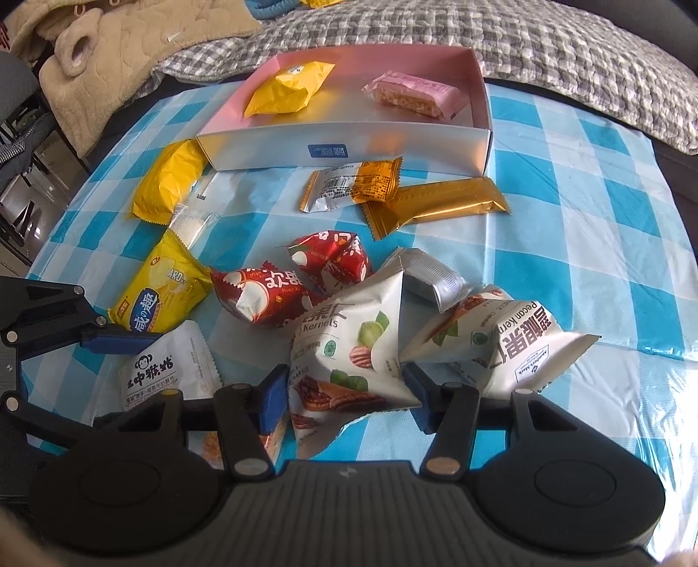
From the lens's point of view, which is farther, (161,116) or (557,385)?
(161,116)

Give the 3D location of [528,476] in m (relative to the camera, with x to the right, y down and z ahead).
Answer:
(0.035, 0.034, 0.048)

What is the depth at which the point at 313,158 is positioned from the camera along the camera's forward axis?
0.822ft

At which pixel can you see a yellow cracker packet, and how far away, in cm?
(162,297), 19.6 cm

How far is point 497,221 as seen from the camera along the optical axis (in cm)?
20.5

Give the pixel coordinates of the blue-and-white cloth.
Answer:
(589, 218)

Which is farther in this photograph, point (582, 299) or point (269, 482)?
point (582, 299)

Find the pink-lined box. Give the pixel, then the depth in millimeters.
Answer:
(349, 148), 235 millimeters

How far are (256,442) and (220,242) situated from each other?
0.669ft

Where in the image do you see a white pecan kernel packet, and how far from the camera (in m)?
(349,349), 0.122 m

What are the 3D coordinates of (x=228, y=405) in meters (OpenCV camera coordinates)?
(-0.032, 0.030, 0.082)

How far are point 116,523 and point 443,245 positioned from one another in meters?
0.210

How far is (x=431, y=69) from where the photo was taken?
0.309 metres

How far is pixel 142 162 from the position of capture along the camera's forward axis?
34.6 cm

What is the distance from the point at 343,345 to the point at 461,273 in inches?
4.14

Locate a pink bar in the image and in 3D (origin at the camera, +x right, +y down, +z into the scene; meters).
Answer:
[415, 94], at (0.065, -0.188, 0.256)

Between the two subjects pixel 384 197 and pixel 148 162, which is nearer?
pixel 384 197

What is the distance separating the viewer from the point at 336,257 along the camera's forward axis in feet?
0.583

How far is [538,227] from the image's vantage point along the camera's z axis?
19.8cm

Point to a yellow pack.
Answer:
(170, 179)

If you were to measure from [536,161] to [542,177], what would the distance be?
0.070ft

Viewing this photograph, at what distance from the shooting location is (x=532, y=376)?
0.123m

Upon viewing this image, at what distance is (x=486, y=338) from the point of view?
12.6 centimetres
